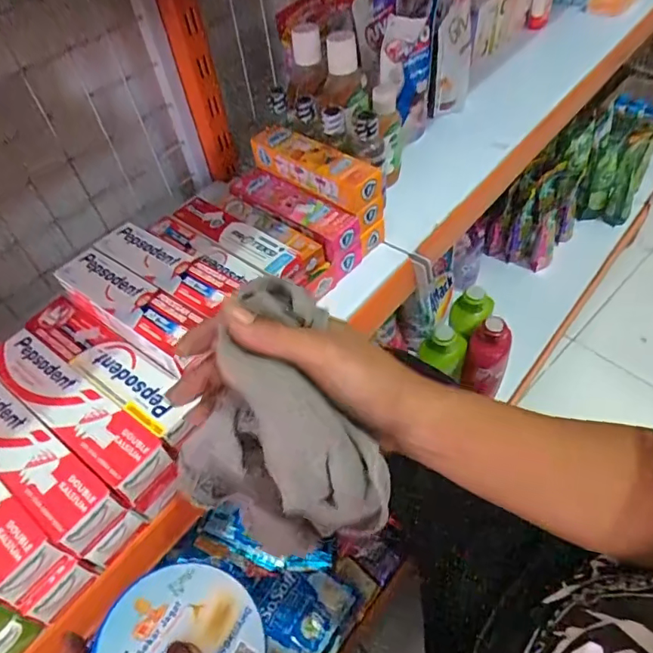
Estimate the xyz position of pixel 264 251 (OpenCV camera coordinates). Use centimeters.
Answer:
(-6.0, -7.3, 49.0)

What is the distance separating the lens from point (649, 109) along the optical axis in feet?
4.488

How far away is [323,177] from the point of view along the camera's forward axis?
20.83 inches

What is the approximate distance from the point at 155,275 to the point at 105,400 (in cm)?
11.7

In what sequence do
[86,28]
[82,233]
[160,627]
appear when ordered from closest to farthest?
[160,627] < [86,28] < [82,233]

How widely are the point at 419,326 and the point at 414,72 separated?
45.7cm

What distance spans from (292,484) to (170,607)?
8.4cm

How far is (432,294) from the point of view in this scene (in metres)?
0.949

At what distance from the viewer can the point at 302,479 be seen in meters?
0.237

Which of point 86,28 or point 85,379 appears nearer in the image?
point 85,379

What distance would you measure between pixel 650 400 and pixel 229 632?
137.2 centimetres

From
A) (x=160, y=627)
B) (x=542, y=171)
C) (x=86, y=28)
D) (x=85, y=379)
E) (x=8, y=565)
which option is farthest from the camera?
(x=542, y=171)

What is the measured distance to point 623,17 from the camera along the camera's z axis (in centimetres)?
109.8

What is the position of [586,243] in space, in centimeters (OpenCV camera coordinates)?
(63.0, -20.0, 122.4)

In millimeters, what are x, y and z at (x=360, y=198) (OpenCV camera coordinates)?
(36, -134, 528)

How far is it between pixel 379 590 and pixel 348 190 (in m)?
0.610

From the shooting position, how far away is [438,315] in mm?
973

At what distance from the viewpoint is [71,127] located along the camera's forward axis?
555 mm

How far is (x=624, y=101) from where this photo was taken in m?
1.306

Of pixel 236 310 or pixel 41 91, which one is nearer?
pixel 236 310

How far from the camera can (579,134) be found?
116.2cm

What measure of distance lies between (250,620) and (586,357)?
1.164 m

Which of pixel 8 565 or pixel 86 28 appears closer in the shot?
pixel 8 565
